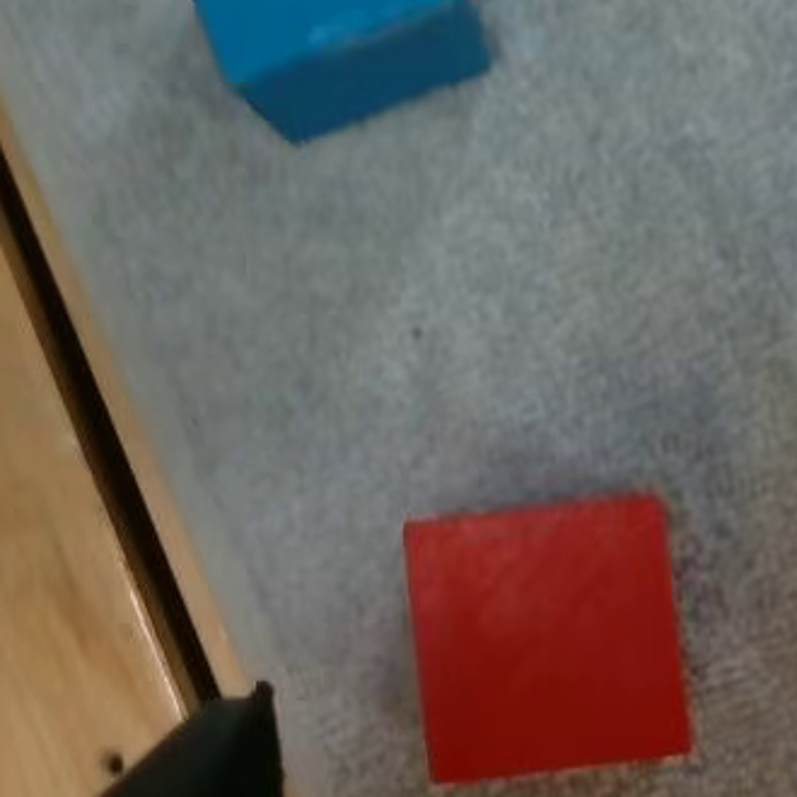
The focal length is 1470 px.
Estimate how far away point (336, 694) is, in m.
0.258
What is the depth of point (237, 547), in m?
0.262
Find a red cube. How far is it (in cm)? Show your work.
Pixel: (542, 607)
Edges: (415, 652), (677, 623)
Size in the image = sqrt((677 - 415)^2 + (652 - 623)^2) = 264 px
True size: about 3.9 cm
Distance from the camera = focal length * true size / size in the image = 1470 * 3.9 / 264 = 21.7 cm
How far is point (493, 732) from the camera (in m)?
0.218
